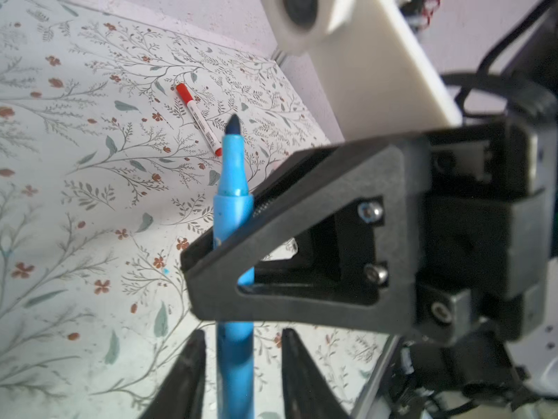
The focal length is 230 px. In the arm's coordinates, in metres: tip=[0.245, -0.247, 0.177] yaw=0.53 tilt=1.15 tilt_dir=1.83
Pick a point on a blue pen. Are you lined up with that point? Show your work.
Blue pen: pixel (233, 217)
Going straight down, the gripper lands at: (244, 342)
Offset right in the picture: about -0.022 m
Offset up in the picture: about 0.032 m
Picture right, in the arm's axes = (cos(yaw), sin(yaw)) = (cos(0.53), sin(0.53)) = (0.863, 0.506)
Picture up, in the arm's axes = (-sin(yaw), cos(yaw)) = (-0.506, 0.863)
Move = offset right * picture right + offset up * picture up = -0.022 * (0.863, 0.506) + 0.032 * (-0.506, 0.863) = (-0.035, 0.016) m
Target = tip + move = (0.245, -0.247) + (-0.035, 0.016) = (0.210, -0.231) m
Length of the move = sqrt((-0.035)^2 + 0.016^2) = 0.038 m
Lined up (within 0.02 m)? 0.038 >= 0.02, so no
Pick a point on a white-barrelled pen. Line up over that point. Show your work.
White-barrelled pen: pixel (199, 118)
Going straight down, the gripper lands at: (244, 342)
Offset right in the picture: about 0.011 m (measured parallel to the ground, though from here the point appears left of the landing spot)
Offset up in the picture: about 0.337 m
Picture right, in the arm's axes = (cos(yaw), sin(yaw)) = (cos(0.53), sin(0.53)) = (0.863, 0.506)
Picture up, in the arm's axes = (-sin(yaw), cos(yaw)) = (-0.506, 0.863)
Move = offset right * picture right + offset up * picture up = 0.011 * (0.863, 0.506) + 0.337 * (-0.506, 0.863) = (-0.161, 0.296) m
Target = tip + move = (0.245, -0.247) + (-0.161, 0.296) = (0.084, 0.049) m
Length of the move = sqrt((-0.161)^2 + 0.296^2) = 0.337 m
Lined up already (within 0.02 m)? 0.337 >= 0.02, so no
